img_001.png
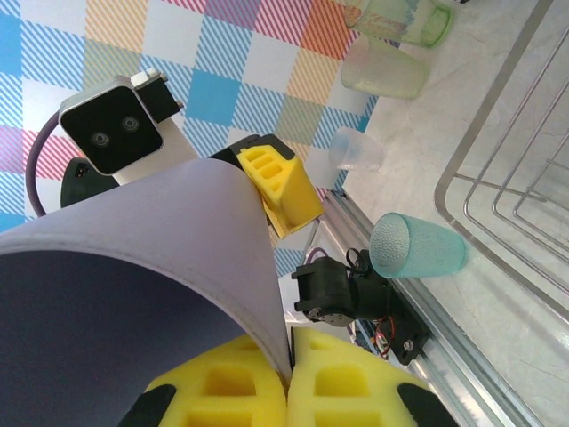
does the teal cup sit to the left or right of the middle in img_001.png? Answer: right
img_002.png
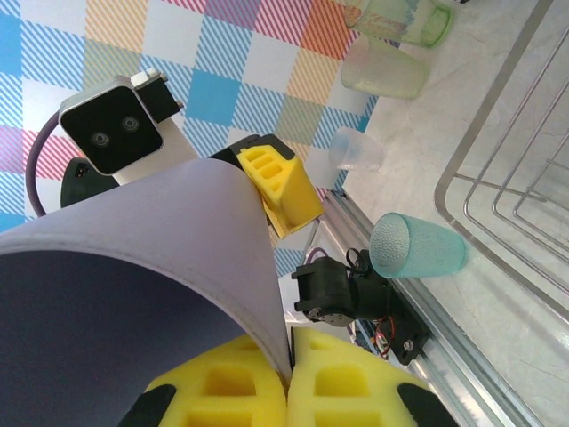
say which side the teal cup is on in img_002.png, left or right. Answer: right
